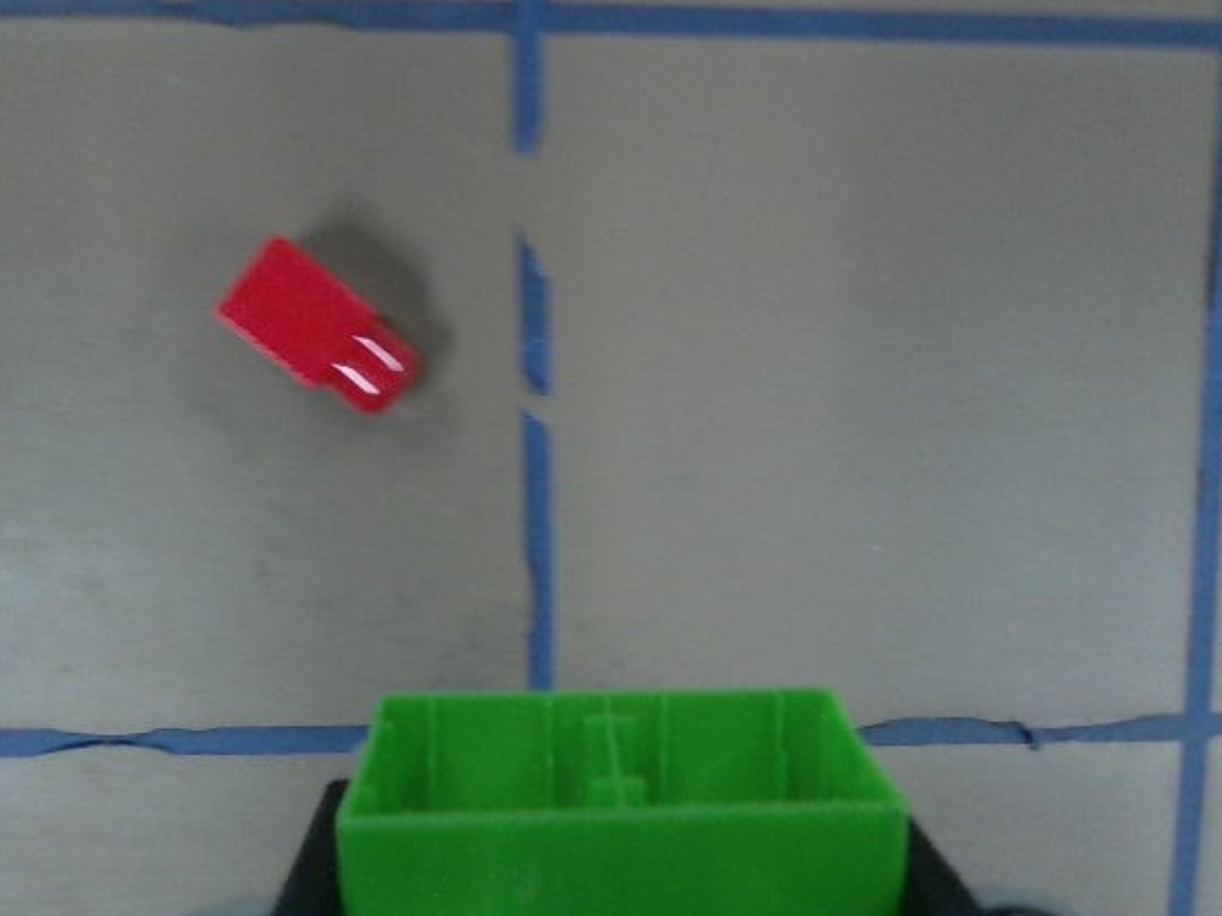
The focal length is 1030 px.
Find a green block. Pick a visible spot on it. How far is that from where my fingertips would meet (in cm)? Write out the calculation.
Where the fingertips would meet: at (604, 830), depth ≈ 16.0 cm
Green block: at (707, 838), depth ≈ 11.5 cm
Ahead = object depth - fingertip depth = 11.5 - 16.0 = -4.5 cm
Right of the fingertips ≈ 0.8 cm
Down from the fingertips ≈ -1.6 cm
Distance = sqrt(ahead^2 + right^2 + down^2) = sqrt((-4.5)^2 + 0.8^2 + (-1.6)^2) = 4.8 cm
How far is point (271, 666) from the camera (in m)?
0.355
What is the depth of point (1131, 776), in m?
0.378
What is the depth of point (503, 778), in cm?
14.0
